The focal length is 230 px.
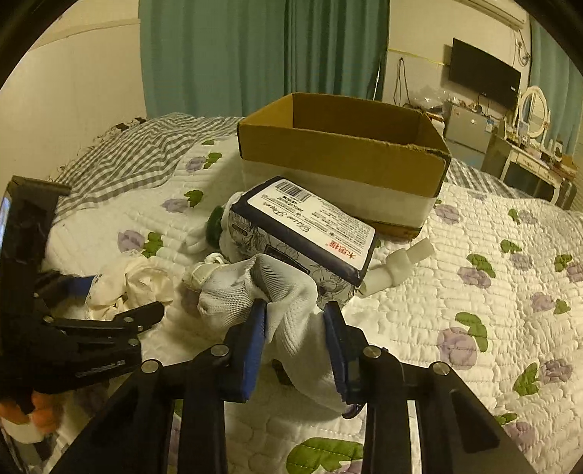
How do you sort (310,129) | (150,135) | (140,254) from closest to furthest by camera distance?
1. (140,254)
2. (310,129)
3. (150,135)

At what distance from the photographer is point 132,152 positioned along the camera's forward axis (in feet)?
1.200

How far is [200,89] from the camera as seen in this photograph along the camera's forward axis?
1025 millimetres

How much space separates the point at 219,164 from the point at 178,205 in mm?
103

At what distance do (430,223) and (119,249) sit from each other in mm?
397

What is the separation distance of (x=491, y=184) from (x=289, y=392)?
1.722 ft

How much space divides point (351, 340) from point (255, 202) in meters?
0.127

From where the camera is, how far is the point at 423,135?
10.91 inches

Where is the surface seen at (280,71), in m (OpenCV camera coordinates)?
(-0.109, -1.487, 1.722)

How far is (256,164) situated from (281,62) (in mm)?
2078

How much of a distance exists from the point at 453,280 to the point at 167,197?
1.336 ft

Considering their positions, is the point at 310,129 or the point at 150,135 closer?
the point at 310,129

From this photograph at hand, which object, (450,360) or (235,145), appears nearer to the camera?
(450,360)

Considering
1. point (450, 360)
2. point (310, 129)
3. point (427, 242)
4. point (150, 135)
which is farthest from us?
point (150, 135)

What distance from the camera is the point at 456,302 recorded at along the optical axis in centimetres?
18.6

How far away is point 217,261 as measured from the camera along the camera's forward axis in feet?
0.630

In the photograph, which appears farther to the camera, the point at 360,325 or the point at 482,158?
the point at 482,158

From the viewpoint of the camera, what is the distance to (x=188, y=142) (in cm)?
44.6

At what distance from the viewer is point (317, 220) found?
0.186 metres

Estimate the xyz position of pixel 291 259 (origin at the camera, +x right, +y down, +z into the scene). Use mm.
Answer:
(0, 16, 170)

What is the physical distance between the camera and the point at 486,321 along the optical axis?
6.38 inches

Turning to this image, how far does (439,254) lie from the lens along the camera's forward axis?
9.48 inches

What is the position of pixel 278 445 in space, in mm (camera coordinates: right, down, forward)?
(-9, 130, 103)
